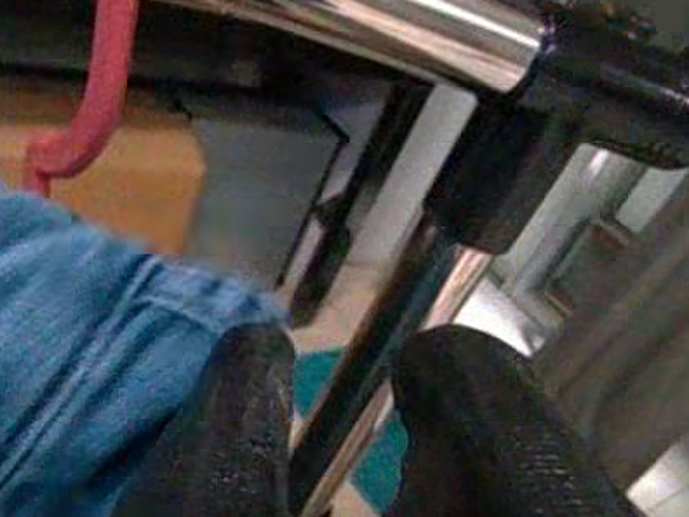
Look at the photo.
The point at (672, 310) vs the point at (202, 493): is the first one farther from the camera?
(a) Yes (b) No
(a)
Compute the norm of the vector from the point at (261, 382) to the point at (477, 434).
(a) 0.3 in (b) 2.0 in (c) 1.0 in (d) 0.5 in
(c)
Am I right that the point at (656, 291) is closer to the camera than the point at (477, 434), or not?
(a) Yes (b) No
(b)
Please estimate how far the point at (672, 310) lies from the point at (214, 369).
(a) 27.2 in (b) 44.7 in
(b)
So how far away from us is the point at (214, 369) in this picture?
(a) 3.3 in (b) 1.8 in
(a)
